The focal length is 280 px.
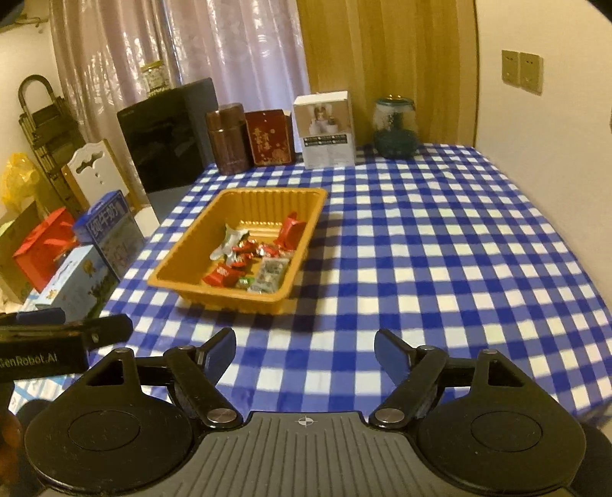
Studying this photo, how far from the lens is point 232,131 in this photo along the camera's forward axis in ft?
2.29

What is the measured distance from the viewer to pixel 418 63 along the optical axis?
607mm

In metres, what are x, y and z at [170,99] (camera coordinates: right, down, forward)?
(-0.459, -0.565, 0.781)

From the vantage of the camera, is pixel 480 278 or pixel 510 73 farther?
pixel 510 73

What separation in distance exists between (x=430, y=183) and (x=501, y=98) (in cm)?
34.3

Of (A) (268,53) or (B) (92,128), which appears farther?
(B) (92,128)

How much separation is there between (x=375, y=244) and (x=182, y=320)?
1.067 feet

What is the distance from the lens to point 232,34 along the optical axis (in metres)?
1.19

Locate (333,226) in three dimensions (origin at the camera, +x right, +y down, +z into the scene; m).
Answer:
(0.052, -0.070, 0.517)

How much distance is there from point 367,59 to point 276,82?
0.95 meters

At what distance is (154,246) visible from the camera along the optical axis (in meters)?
0.55

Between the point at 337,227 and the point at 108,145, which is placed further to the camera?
the point at 108,145

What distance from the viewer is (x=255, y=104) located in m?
1.50

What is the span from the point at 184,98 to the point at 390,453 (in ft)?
3.42

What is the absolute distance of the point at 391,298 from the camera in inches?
14.65

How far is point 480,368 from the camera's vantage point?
0.230 ft

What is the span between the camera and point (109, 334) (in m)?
0.14
